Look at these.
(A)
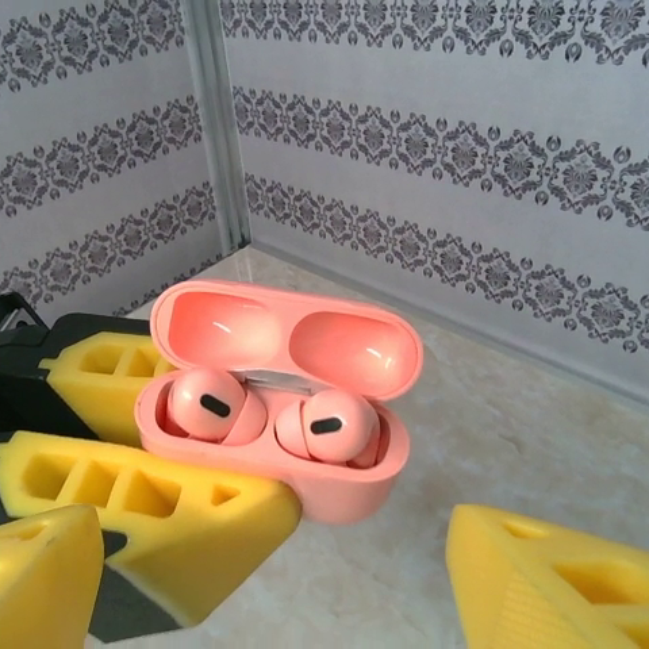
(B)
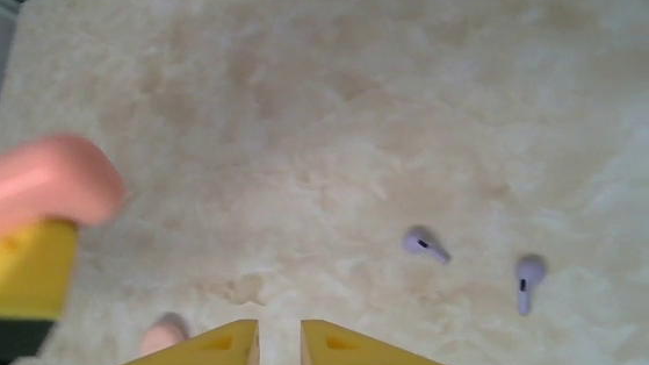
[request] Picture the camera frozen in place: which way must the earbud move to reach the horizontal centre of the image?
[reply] Left.
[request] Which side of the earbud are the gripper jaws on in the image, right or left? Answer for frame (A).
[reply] Right.
